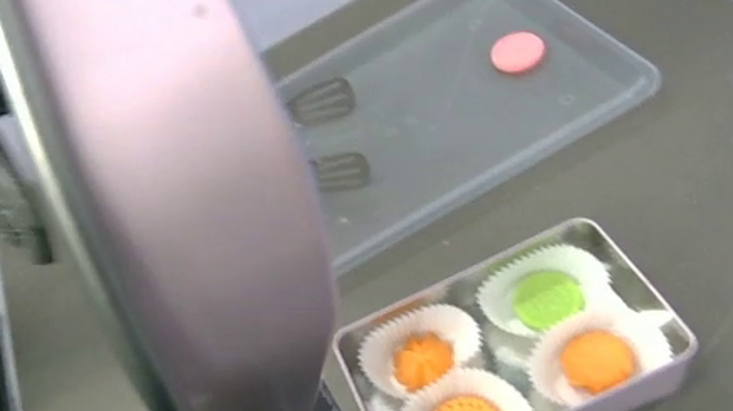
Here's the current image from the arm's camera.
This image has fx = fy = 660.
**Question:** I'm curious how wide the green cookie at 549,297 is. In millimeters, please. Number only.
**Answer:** 46

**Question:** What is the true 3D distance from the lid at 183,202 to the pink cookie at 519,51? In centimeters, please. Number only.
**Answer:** 59.9

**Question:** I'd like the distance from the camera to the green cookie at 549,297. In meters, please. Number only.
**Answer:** 0.446

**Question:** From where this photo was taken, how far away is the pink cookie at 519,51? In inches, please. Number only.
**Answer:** 23.3

